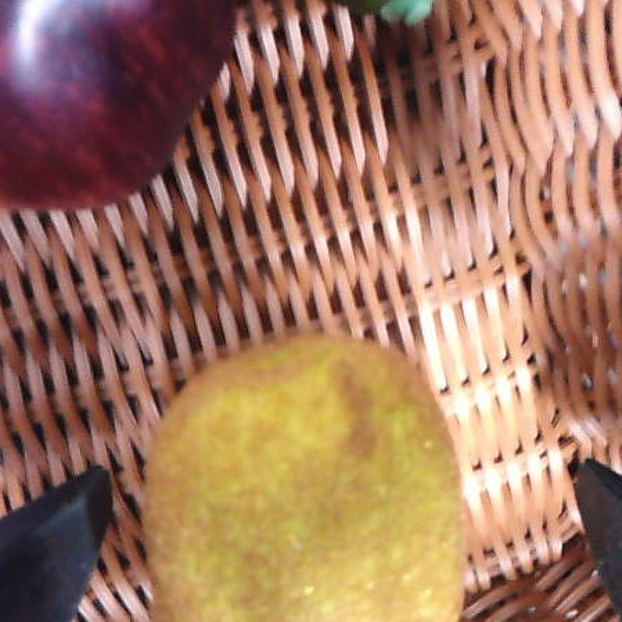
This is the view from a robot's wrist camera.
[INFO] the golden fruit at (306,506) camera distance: 10 cm
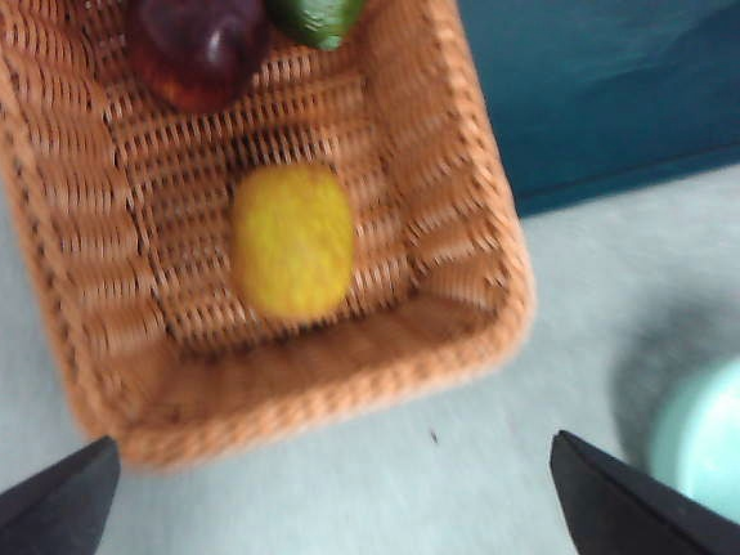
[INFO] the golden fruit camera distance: 25 cm
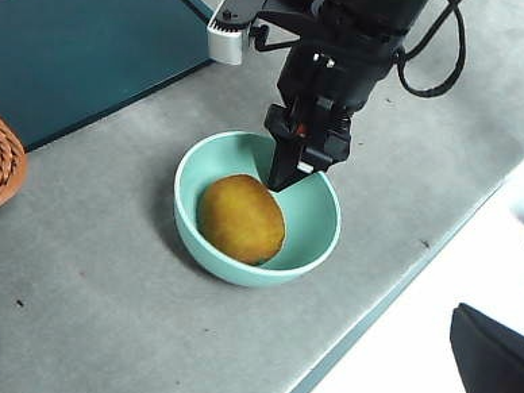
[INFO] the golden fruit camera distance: 42 cm
